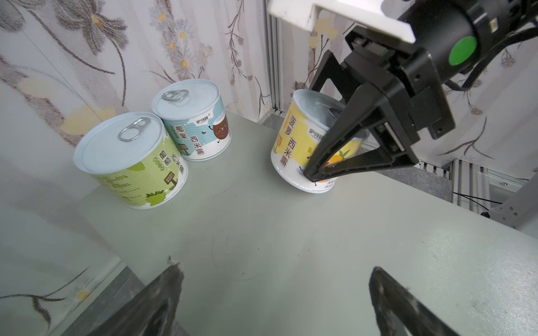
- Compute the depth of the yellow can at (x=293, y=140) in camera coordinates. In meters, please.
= 0.164
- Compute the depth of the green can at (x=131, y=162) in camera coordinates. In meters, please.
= 0.158
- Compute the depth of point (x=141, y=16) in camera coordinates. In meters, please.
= 0.387
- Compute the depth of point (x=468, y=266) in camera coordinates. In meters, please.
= 0.155
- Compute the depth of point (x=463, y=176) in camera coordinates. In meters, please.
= 0.608
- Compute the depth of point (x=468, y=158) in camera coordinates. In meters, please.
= 0.631
